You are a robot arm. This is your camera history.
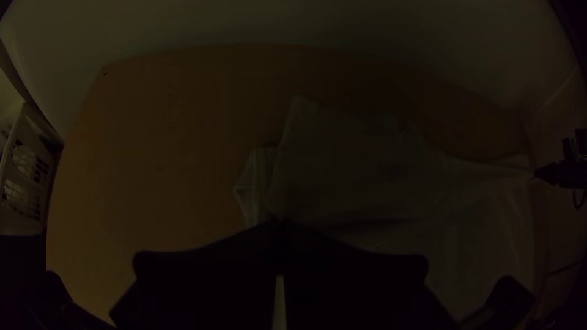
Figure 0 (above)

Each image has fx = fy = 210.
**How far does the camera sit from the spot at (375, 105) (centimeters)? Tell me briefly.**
About 25.0 centimetres.

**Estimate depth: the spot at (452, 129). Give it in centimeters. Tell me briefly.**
Close to 25.6 centimetres.

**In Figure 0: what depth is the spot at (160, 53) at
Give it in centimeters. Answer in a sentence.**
It's roughly 27.0 centimetres from the lens.

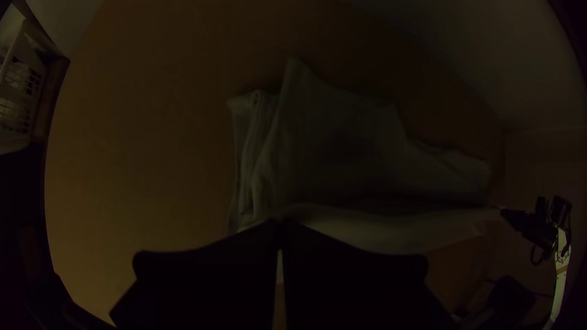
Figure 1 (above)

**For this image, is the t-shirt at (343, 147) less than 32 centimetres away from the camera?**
Yes

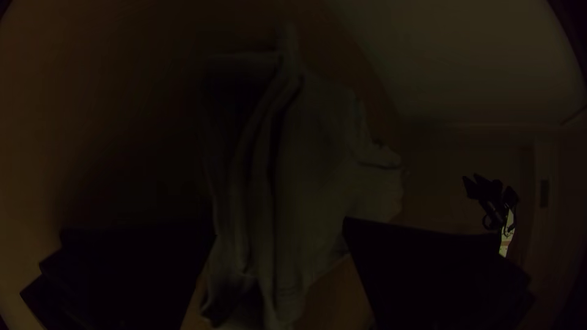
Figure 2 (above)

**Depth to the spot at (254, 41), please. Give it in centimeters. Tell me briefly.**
14.5 centimetres.

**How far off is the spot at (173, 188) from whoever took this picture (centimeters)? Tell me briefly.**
Close to 10.0 centimetres.

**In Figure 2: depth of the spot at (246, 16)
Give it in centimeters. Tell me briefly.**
Around 13.8 centimetres.

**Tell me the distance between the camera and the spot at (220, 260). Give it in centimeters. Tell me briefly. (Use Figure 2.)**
Somewhere near 10.1 centimetres.

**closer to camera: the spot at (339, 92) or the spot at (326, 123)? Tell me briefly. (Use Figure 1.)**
Looks like the spot at (326, 123).

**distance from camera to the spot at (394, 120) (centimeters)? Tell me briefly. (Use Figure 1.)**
Depth: 26.1 centimetres.

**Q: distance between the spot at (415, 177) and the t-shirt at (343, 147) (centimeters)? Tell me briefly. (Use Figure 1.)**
Roughly 14.8 centimetres in a straight line.

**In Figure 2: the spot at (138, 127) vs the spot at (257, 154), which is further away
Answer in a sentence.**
The spot at (257, 154) is more distant.

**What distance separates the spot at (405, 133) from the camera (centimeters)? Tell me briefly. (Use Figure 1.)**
27.3 centimetres, roughly.

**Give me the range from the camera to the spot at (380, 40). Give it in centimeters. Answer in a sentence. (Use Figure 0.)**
It's roughly 27.9 centimetres from the lens.

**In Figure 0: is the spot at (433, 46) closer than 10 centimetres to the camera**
No

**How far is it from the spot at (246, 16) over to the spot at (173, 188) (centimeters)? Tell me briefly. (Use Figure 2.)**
Somewhere around 14.1 centimetres.

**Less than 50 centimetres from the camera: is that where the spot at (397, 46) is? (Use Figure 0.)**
Yes

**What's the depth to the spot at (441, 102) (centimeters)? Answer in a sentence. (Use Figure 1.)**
Its depth is about 31.8 centimetres.

